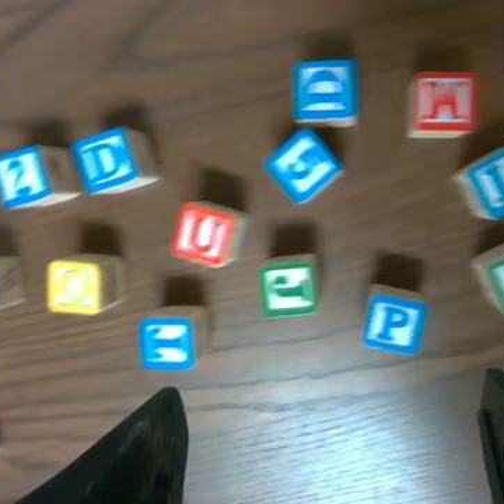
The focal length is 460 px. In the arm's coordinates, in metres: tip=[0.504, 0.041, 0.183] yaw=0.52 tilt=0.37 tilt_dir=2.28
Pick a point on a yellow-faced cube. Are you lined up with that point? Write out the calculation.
Yellow-faced cube: pixel (86, 277)
Going straight down, the gripper lands at: (342, 286)
Offset right in the picture ≈ -0.147 m
Offset up in the picture ≈ 0.007 m
Picture right, in the arm's axes = (cos(yaw), sin(yaw)) = (cos(0.52), sin(0.52)) = (0.868, 0.497)
Picture up, in the arm's axes = (-sin(yaw), cos(yaw)) = (-0.497, 0.868)
Move = offset right * picture right + offset up * picture up = -0.147 * (0.868, 0.497) + 0.007 * (-0.497, 0.868) = (-0.131, -0.067) m
Target = tip + move = (0.504, 0.041) + (-0.131, -0.067) = (0.373, -0.026) m
Length of the move = sqrt((-0.131)^2 + (-0.067)^2) = 0.147 m
Lined up (within 0.02 m)? 0.147 >= 0.02, so no
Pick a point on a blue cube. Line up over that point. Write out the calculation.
Blue cube: pixel (325, 79)
Going straight down, the gripper lands at: (342, 286)
Offset right in the picture ≈ -0.008 m
Offset up in the picture ≈ 0.114 m
Picture right, in the arm's axes = (cos(yaw), sin(yaw)) = (cos(0.52), sin(0.52)) = (0.868, 0.497)
Picture up, in the arm's axes = (-sin(yaw), cos(yaw)) = (-0.497, 0.868)
Move = offset right * picture right + offset up * picture up = -0.008 * (0.868, 0.497) + 0.114 * (-0.497, 0.868) = (-0.064, 0.095) m
Target = tip + move = (0.504, 0.041) + (-0.064, 0.095) = (0.440, 0.136) m
Length of the move = sqrt((-0.064)^2 + 0.095^2) = 0.115 m
Lined up to begin with (within 0.02 m)? 0.115 >= 0.02, so no
